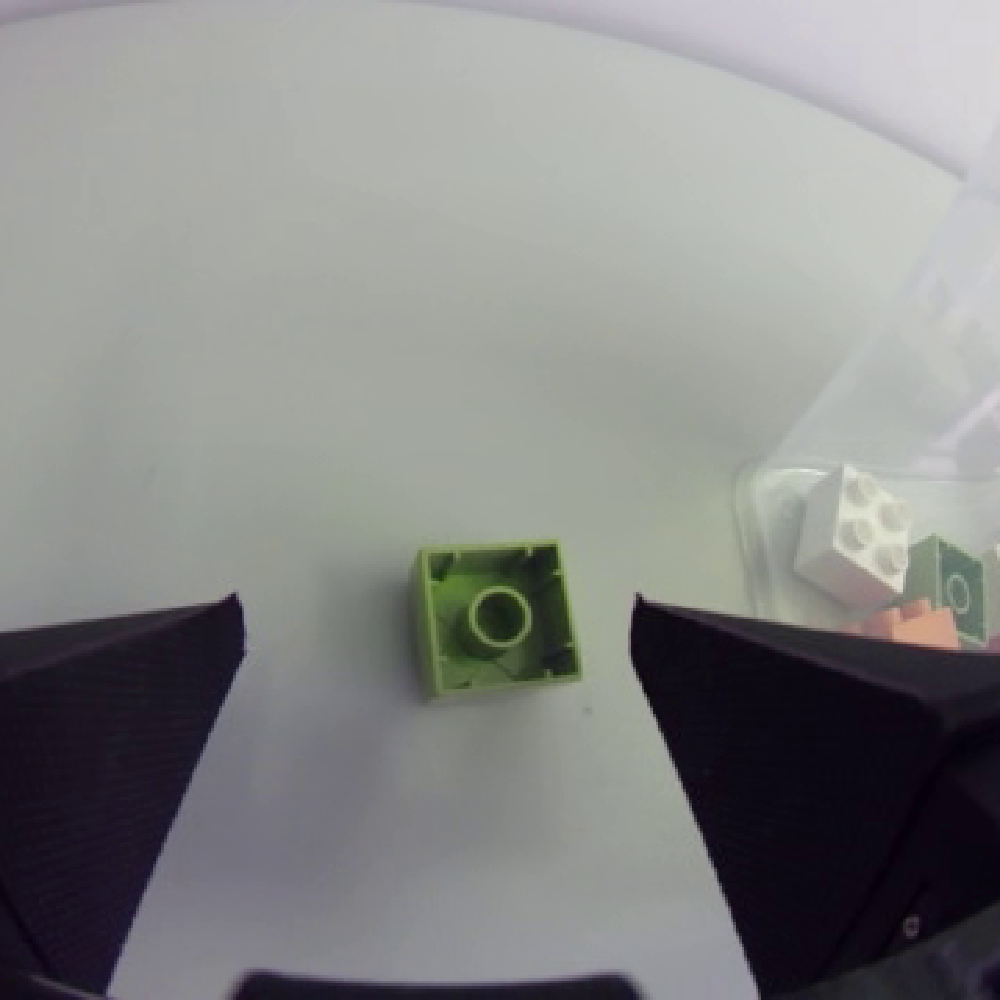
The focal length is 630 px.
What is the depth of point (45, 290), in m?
0.174
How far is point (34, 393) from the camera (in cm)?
15.7
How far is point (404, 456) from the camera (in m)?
0.165
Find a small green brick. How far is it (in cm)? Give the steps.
Position in the image: (490, 587)
Opposite edges: (485, 546), (503, 687)
Span in the image = sqrt((503 - 485)^2 + (687 - 546)^2) = 142 px
Real span ≈ 3.0 cm
Distance = focal length * real span / span in the image = 630 * 3.0 / 142 = 13.3 cm
